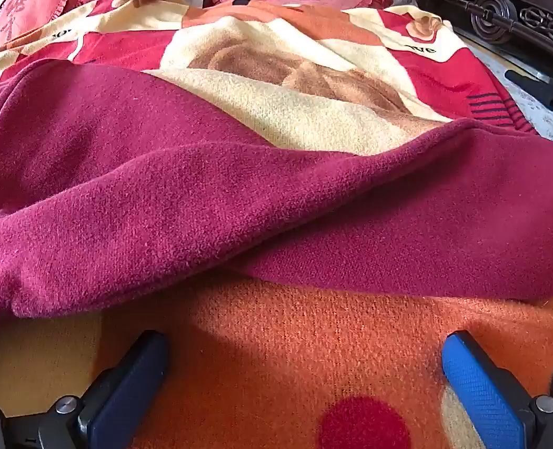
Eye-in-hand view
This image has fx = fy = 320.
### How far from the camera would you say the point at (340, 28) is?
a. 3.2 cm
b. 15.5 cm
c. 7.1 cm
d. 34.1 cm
d

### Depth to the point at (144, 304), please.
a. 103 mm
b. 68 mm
a

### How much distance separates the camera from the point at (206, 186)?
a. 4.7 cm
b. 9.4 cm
b

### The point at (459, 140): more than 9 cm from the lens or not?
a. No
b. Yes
b

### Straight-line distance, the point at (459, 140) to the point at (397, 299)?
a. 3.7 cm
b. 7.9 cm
b

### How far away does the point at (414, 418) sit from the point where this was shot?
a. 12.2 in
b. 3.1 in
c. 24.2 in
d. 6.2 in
b

